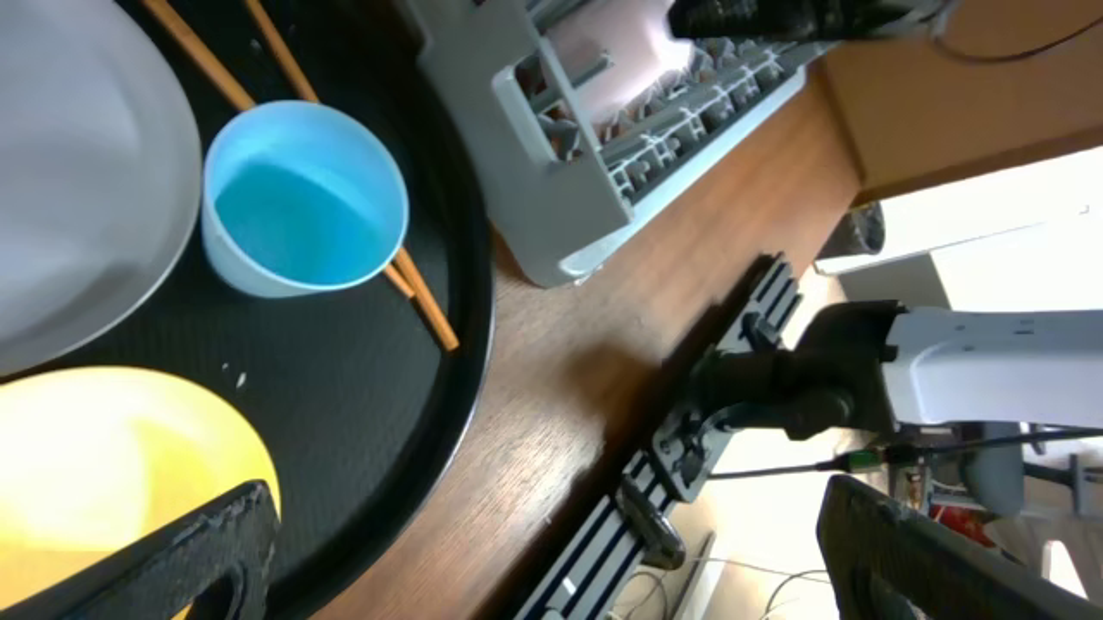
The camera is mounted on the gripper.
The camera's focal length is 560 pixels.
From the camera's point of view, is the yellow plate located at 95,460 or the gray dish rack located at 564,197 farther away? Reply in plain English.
The gray dish rack is the farther one.
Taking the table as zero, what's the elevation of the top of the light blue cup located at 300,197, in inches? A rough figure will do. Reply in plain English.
It reaches 3 inches.
